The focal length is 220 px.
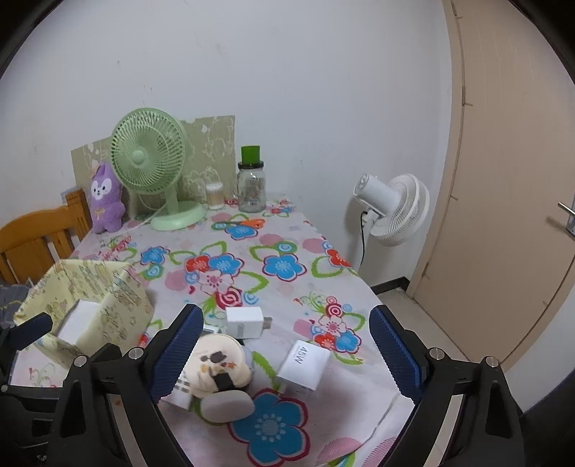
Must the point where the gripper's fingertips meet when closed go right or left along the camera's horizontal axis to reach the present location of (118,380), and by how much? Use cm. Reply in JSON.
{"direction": "left", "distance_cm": 5.7}

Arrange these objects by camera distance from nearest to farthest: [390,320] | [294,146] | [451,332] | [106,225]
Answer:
[390,320]
[106,225]
[294,146]
[451,332]

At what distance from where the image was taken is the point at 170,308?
1.000 feet

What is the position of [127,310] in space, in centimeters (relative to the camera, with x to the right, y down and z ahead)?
(-20.1, 8.2, 21.8)

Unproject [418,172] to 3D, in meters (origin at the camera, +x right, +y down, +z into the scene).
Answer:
(0.653, -0.361, 0.910)

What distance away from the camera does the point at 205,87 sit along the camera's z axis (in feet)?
1.65

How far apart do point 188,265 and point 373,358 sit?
0.36m

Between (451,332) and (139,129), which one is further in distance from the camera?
(451,332)

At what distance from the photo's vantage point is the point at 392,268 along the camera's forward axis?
1.22 meters

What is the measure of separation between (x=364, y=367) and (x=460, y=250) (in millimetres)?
1052

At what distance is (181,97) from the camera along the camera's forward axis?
0.50 meters

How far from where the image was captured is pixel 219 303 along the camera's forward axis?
1.067ft

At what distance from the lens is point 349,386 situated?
211 millimetres

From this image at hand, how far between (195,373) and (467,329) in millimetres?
1331

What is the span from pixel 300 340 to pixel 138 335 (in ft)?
0.74

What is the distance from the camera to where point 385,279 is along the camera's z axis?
4.103 feet

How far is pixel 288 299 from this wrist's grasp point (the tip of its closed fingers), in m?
0.21

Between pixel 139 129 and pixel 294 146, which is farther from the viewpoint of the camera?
pixel 294 146

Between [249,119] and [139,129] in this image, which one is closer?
[139,129]

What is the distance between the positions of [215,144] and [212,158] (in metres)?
0.05

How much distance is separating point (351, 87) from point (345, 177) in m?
0.36

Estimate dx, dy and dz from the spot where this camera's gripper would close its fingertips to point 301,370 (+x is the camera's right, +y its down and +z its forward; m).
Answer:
(0.015, 0.097, 0.080)

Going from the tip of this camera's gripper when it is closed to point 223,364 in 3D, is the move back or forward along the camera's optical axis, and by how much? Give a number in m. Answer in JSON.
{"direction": "forward", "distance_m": 0.071}

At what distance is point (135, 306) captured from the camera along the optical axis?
239 mm

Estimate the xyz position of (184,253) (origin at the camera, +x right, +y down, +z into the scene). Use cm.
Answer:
(-21.6, 1.5, 43.7)

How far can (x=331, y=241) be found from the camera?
0.95m

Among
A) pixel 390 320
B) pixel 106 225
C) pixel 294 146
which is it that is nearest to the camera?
pixel 390 320
